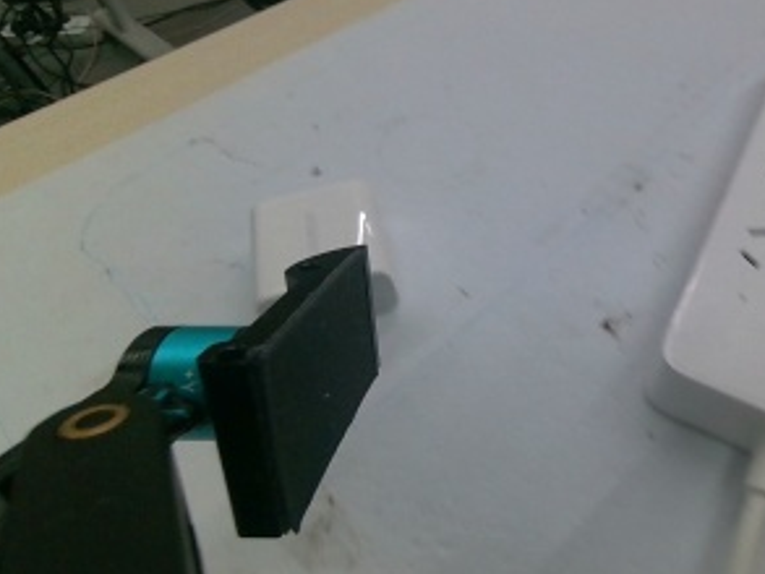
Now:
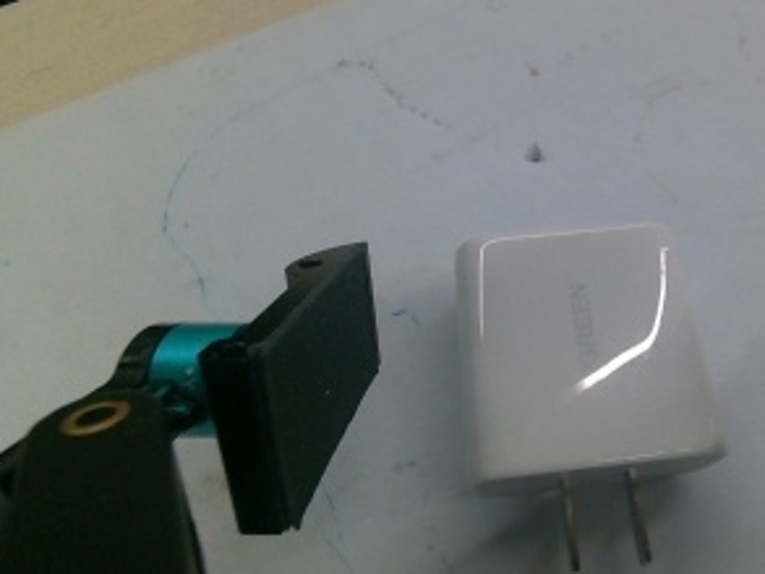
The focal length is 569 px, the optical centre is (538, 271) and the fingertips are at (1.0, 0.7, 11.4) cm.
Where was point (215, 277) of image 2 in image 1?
[117, 268]
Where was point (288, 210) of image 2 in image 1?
[162, 227]
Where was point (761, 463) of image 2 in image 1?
[440, 299]
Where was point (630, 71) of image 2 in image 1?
[376, 116]
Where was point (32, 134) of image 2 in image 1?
out of view
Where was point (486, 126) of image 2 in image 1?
[286, 161]
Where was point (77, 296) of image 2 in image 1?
[27, 293]
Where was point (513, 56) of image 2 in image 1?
[302, 120]
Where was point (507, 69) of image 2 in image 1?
[298, 128]
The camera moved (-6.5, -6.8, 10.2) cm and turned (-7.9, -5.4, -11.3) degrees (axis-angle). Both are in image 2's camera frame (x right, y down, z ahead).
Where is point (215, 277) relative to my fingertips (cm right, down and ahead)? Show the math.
Same point in image 1: (117, 268)
Lens distortion: small
Corrected for the turn = (117, 268) rotated by (7.9, 5.4, 11.3) degrees = (203, 118)
Parallax in y = 118 - 277 = -159 px
Pixels from centre = 118 - 271 = -153 px
Depth = (focal length * move down - pixels from centre * move ahead) / parallax = (569 * (-6.8) - (-153) * 10.2) / (-159) = (-3869.2 - (-1560.6)) / (-159) = -2308.6 / (-159) = 14.5 cm
Right of the camera = (x - centre x) * depth / focal length = (215 - 538) * 14.5 / 569 = -8.2 cm
Down from the camera = (y - centre y) * depth / focal length = (277 - 271) * 14.5 / 569 = 0.2 cm
From the fingertips = (right, down, depth) - fingertips = (-8.2, 0.2, 14.5) - (1.0, 0.7, 11.4) = (-9.2, -0.5, 3.1) cm
If I closed now, would that point be between the fingertips? no
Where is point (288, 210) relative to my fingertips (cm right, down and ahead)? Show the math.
Same point in image 1: (162, 227)
Lens distortion: small
Corrected for the turn = (162, 227) rotated by (7.9, 5.4, 11.3) degrees = (248, 85)
Parallax in y = 85 - 210 = -125 px
Pixels from centre = 85 - 271 = -186 px
Depth = (focal length * move down - pixels from centre * move ahead) / parallax = (569 * (-6.8) - (-186) * 10.2) / (-125) = (-3869.2 - (-1897.2)) / (-125) = -1972 / (-125) = 15.8 cm
Right of the camera = (x - centre x) * depth / focal length = (288 - 538) * 15.8 / 569 = -6.9 cm
Down from the camera = (y - centre y) * depth / focal length = (210 - 271) * 15.8 / 569 = -1.7 cm
From the fingertips = (right, down, depth) - fingertips = (-6.9, -1.7, 15.8) - (1.0, 0.7, 11.4) = (-7.9, -2.4, 4.4) cm
If I closed now, would that point be between the fingertips? no
